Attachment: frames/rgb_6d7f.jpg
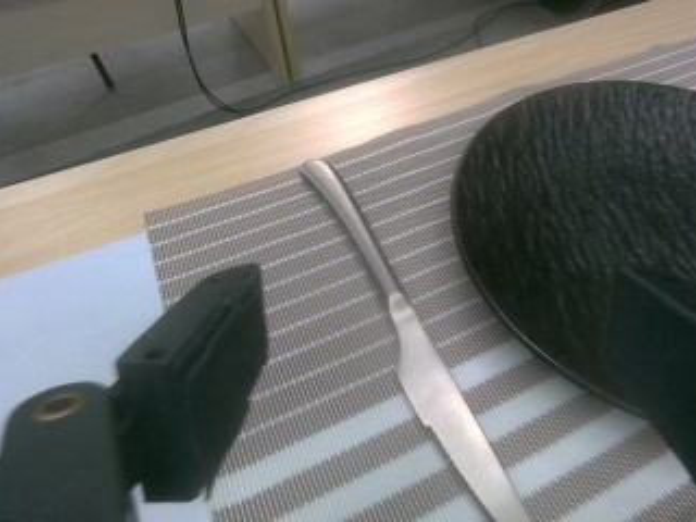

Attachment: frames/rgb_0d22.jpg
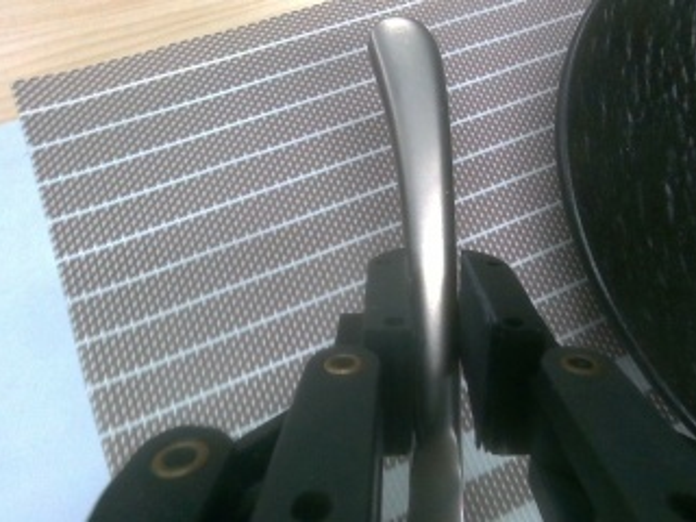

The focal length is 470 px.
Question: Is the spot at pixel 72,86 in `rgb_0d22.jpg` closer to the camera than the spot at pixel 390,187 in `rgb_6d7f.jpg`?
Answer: yes

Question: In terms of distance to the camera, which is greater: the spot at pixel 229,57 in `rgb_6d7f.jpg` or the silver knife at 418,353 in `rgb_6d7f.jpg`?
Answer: the spot at pixel 229,57 in `rgb_6d7f.jpg`

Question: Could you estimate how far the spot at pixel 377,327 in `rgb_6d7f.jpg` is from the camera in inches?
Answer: 8.4 inches

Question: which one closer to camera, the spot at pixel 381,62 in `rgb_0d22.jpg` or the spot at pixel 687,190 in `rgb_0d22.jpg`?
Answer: the spot at pixel 381,62 in `rgb_0d22.jpg`

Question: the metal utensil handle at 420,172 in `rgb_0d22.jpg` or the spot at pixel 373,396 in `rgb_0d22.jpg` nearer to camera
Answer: the spot at pixel 373,396 in `rgb_0d22.jpg`

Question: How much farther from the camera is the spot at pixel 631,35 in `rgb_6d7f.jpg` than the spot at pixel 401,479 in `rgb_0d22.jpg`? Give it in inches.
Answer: 10.1 inches

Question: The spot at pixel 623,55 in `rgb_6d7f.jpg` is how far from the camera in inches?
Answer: 13.6 inches

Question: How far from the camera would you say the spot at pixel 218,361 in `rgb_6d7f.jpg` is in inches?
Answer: 3.0 inches

